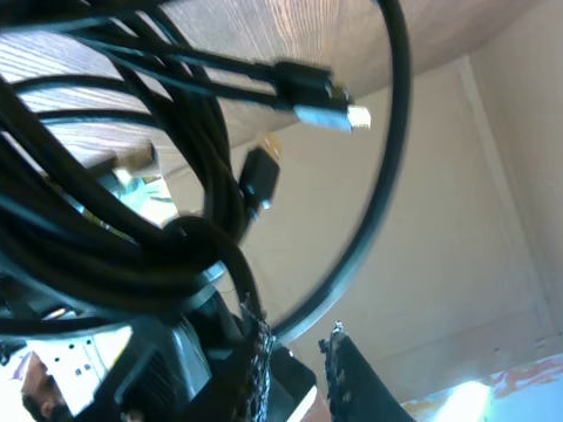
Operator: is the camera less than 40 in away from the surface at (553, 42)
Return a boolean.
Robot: True
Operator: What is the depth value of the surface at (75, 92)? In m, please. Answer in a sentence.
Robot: The surface at (75, 92) lies at roughly 0.276 m from the camera.
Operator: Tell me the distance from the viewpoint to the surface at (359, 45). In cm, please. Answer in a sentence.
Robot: The distance from the camera to the surface at (359, 45) is 42.8 cm.
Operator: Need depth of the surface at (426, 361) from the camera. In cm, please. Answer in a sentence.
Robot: In camera coordinates, the surface at (426, 361) has a depth of 99.0 cm.
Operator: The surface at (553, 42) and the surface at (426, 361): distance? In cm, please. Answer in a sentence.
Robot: The Euclidean distance from the surface at (553, 42) to the surface at (426, 361) measures 79.0 cm.
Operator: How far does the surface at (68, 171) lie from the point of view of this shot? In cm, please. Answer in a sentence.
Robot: From the lens, the surface at (68, 171) is about 9.9 cm away.
